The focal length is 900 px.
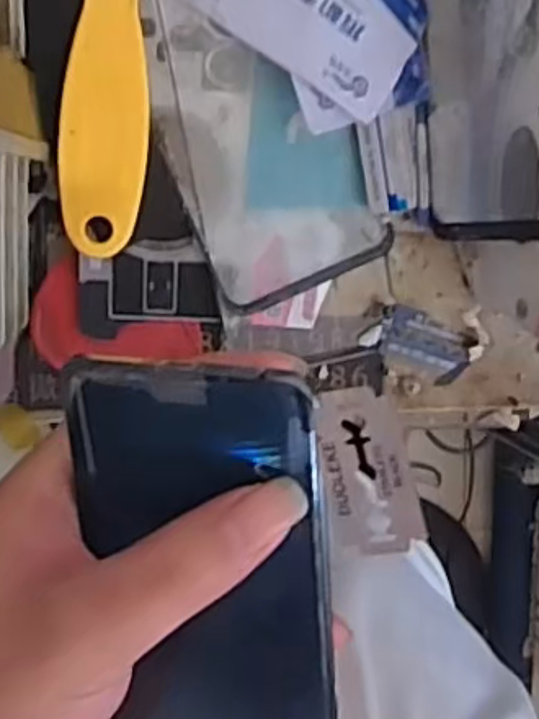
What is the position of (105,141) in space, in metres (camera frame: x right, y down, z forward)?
(-0.059, -0.078, 0.321)

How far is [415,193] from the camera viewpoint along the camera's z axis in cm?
34.7

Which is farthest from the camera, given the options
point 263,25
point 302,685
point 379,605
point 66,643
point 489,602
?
point 489,602

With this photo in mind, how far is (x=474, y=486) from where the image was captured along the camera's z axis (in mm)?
1458

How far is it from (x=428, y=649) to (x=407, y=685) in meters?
0.04

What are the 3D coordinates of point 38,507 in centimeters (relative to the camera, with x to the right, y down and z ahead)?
(-6.3, 4.0, 24.7)

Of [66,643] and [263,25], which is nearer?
[66,643]

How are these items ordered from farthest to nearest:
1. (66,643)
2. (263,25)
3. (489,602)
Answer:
(489,602), (263,25), (66,643)

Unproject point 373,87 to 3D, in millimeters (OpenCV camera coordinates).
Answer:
(37, -97, 320)

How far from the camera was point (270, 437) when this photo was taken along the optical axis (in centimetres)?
22.1

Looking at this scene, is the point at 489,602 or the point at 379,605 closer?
the point at 379,605

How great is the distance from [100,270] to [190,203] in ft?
0.15

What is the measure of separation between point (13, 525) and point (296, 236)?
16.4 cm

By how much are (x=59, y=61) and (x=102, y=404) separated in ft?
0.46

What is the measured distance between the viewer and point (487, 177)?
34.7 centimetres

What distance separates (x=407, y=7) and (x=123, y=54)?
0.10 metres

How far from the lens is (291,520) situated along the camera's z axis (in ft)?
0.73

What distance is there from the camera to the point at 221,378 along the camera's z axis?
0.22 m

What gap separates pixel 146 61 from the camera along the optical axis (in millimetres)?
321

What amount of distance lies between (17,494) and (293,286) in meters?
0.15

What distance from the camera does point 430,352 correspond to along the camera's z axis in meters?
0.37

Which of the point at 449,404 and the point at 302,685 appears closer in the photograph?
the point at 302,685

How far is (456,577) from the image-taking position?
1423mm
